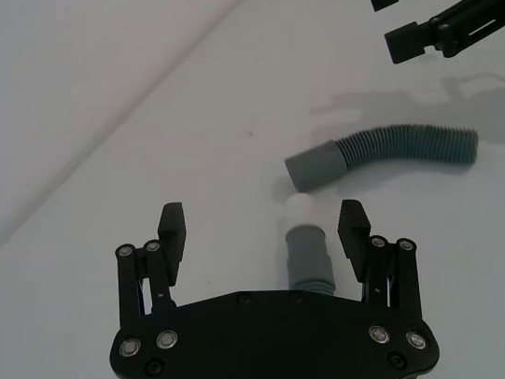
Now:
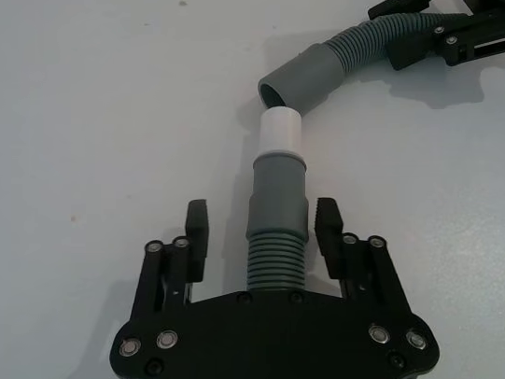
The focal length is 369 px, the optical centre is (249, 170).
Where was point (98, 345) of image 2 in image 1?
out of view
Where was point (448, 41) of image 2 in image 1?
moved
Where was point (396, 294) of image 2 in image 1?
on the gripper
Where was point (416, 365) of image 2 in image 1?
on the gripper
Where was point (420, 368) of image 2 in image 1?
on the gripper
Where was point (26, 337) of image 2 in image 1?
out of view
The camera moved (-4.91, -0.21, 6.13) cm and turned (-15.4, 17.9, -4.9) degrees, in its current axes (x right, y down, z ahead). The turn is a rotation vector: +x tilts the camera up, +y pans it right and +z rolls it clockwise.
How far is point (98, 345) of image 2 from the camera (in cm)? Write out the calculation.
In image 1: out of view, so can't triangulate
Depth by eye ≈ 15.4 cm
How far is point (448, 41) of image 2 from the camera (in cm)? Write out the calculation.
In image 1: it moved, so can't triangulate
Depth by eye ≈ 17.7 cm
